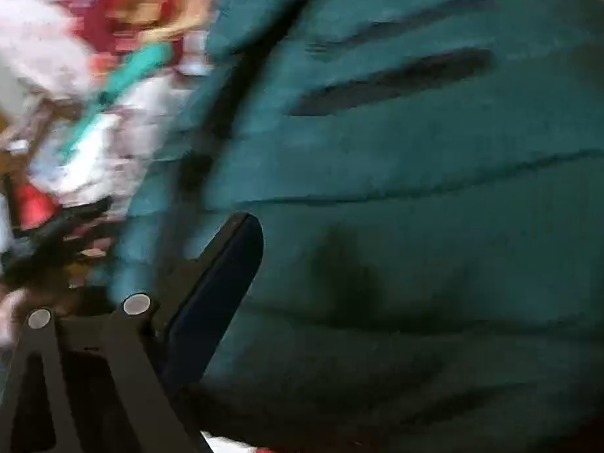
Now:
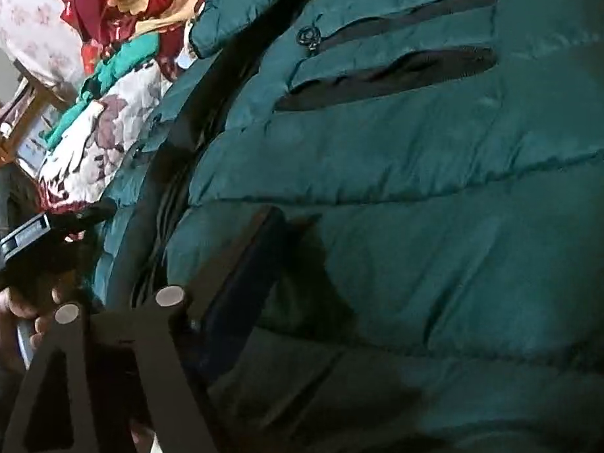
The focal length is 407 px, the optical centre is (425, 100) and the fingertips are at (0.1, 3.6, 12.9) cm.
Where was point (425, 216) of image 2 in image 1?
[434, 210]
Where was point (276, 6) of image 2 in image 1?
[284, 12]
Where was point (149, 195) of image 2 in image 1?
[173, 203]
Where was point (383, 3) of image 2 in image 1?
[387, 7]
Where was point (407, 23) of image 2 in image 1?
[411, 27]
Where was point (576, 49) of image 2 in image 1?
[568, 48]
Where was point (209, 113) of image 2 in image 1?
[225, 120]
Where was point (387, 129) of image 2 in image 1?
[396, 131]
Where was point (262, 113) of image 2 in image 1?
[278, 118]
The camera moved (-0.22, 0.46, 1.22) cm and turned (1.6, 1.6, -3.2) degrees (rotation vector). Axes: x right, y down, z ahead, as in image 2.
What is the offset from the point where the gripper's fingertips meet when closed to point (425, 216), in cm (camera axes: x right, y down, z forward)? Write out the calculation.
Match in image 1: (434, 210)
Lens distortion: small
Corrected for the turn = (434, 210) rotated by (-1.6, -1.6, 3.2) degrees = (416, 222)
Disparity in x = 416 − 425 = -9 px, too small to triangulate
Depth by eye ≈ 10.0 cm
Right of the camera = (x − centre x) × depth ÷ focal length = (425 − 425) × 10.0 ÷ 407 = 0.0 cm
Down from the camera = (y − centre y) × depth ÷ focal length = (216 − 100) × 10.0 ÷ 407 = 2.9 cm
From the fingertips = (right, down, depth) − fingertips = (0.0, 2.9, 10.0) − (0.1, 3.6, 12.9) = (-0.1, -0.7, -2.9) cm
Would closing now pinch that exact spot? maybe
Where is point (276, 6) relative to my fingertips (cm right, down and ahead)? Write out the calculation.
Match in image 1: (284, 12)
Lens distortion: small
Corrected for the turn = (284, 12) rotated by (-1.6, -1.6, 3.2) degrees = (277, 15)
Disparity in y = 15 − 6 = 9 px, too small to triangulate
Depth by eye ≈ 31.9 cm
Right of the camera ≈ -12.5 cm
Down from the camera ≈ -7.9 cm
From the fingertips = (right, down, depth) − fingertips = (-12.5, -7.9, 31.9) − (0.1, 3.6, 12.9) = (-12.6, -11.5, 19.0) cm
Would closing now pinch that exact spot? no
